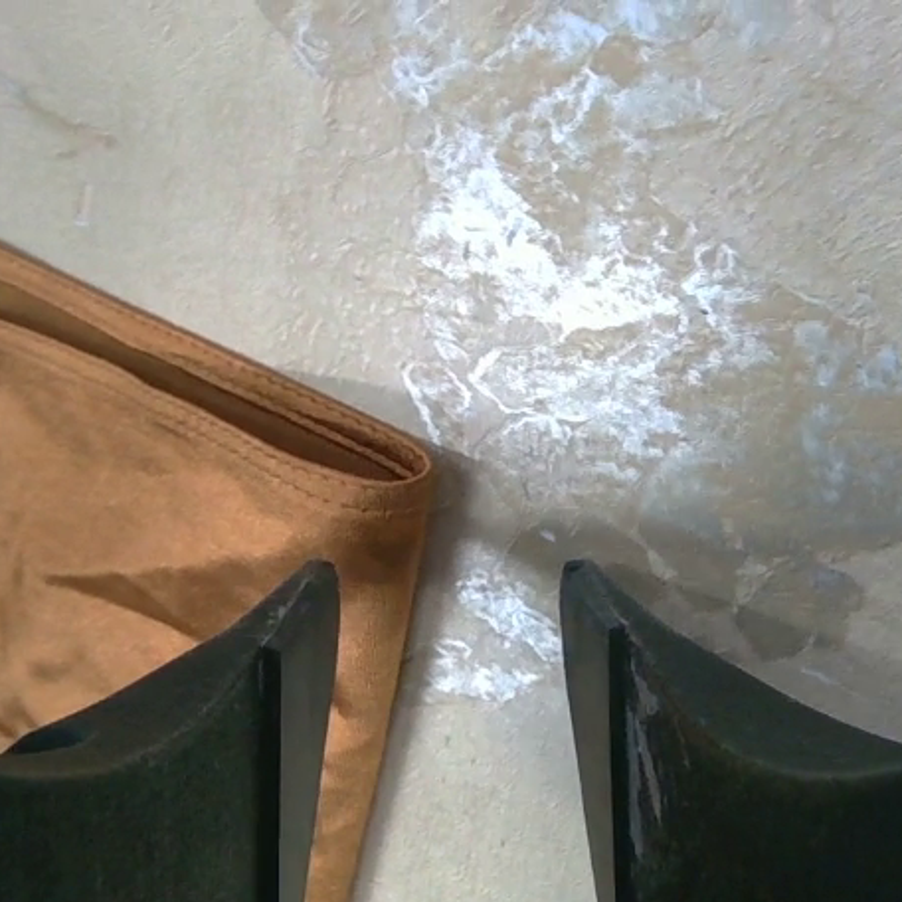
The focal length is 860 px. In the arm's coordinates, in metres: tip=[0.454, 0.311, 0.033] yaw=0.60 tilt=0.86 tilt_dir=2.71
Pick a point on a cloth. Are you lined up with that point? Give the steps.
Cloth: pixel (54, 483)
Where the gripper would land, going straight down: (489, 557)
Gap right in the picture ~ -0.125 m
Gap up in the picture ~ 0.003 m
Picture right, in the arm's axes = (cos(yaw), sin(yaw)) = (cos(0.60), sin(0.60)) = (0.825, 0.565)
Picture up, in the arm's axes = (-sin(yaw), cos(yaw)) = (-0.565, 0.825)
Move = gap right * picture right + gap up * picture up = -0.125 * (0.825, 0.565) + 0.003 * (-0.565, 0.825) = (-0.105, -0.068) m
New position = tip + move = (0.454, 0.311) + (-0.105, -0.068) = (0.349, 0.243) m
Distance to move = sqrt((-0.105)**2 + (-0.068)**2) = 0.125 m
Lined up (within 0.02 m)? 0.125 >= 0.02, so no
